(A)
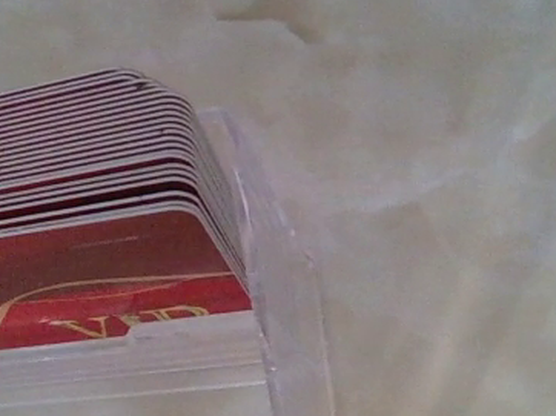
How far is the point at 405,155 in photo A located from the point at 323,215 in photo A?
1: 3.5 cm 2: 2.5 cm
2
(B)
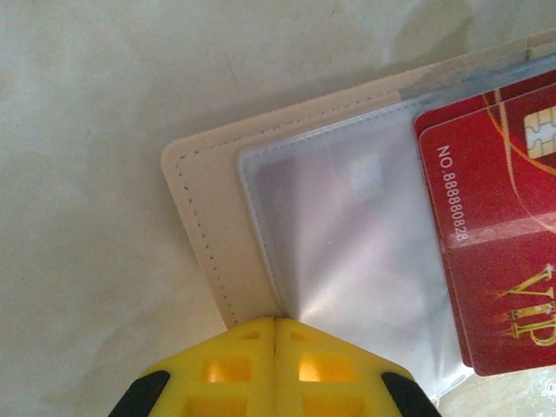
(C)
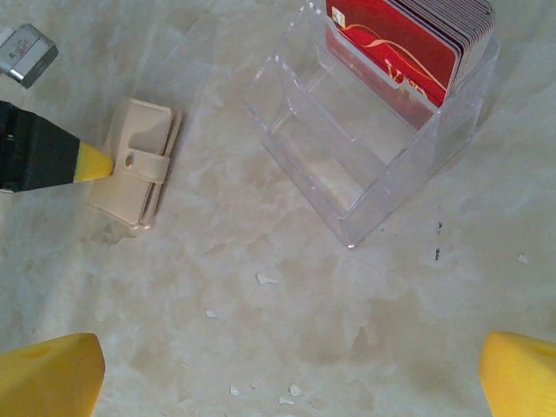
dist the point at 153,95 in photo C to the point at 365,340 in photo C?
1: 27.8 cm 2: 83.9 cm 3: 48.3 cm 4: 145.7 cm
1
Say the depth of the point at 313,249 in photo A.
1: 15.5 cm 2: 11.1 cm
1
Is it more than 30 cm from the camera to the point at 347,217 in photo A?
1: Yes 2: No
2
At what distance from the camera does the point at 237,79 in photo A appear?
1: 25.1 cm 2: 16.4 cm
2
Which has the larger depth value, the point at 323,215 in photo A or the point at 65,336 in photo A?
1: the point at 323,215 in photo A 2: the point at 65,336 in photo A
1
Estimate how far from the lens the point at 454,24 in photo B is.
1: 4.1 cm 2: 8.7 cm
2
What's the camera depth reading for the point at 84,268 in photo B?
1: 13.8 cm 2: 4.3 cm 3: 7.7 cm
3
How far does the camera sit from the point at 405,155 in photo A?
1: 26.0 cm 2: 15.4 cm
2
